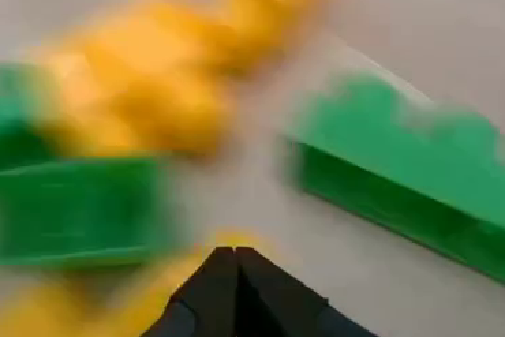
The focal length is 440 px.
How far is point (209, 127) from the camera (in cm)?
16.1
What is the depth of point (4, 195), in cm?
15.3
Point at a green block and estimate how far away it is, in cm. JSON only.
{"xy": [82, 216], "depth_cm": 14.6}
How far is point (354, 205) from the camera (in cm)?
15.4
